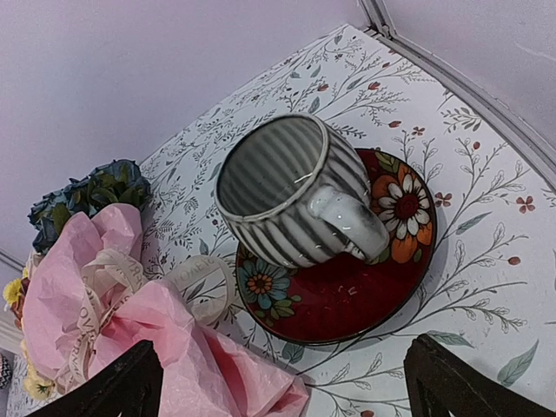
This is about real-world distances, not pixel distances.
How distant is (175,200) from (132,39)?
28.3 cm

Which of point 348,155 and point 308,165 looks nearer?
point 348,155

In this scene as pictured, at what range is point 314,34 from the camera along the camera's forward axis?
1.460 ft

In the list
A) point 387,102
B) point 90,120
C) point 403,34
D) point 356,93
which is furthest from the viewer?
point 90,120

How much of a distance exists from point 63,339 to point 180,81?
431 millimetres

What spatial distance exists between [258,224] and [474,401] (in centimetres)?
13.0

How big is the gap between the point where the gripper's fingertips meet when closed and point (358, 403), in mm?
98

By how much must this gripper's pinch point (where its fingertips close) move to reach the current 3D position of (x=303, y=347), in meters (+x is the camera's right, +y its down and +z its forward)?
(0.016, 0.046, 0.095)

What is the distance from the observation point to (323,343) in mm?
164

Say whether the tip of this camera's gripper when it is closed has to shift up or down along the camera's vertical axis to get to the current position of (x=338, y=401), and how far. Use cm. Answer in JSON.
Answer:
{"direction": "down", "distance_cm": 6.9}

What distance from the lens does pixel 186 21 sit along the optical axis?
394mm

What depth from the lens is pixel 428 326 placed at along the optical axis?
0.500 ft

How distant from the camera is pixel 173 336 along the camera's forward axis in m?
0.18

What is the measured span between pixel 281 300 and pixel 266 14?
1.406 ft

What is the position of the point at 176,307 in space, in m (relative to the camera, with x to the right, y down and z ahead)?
(-0.073, 0.072, 0.195)

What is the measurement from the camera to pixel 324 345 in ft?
0.60

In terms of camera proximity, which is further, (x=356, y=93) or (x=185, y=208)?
(x=185, y=208)

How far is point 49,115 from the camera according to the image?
17.49 inches

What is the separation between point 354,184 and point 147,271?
29.2cm

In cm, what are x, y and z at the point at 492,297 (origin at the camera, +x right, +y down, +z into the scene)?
(12.6, 5.4, 13.8)

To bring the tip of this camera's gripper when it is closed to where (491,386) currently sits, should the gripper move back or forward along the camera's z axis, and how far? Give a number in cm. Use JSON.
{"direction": "back", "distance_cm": 4.0}

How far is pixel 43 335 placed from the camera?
234 mm

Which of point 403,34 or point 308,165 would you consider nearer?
point 308,165

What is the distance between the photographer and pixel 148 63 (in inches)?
16.96

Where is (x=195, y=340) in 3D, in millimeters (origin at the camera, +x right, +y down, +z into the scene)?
(-55, 88, 175)

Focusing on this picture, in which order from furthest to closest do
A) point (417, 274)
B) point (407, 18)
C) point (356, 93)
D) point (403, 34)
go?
point (403, 34) > point (407, 18) > point (356, 93) > point (417, 274)

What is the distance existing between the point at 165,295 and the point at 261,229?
100 millimetres
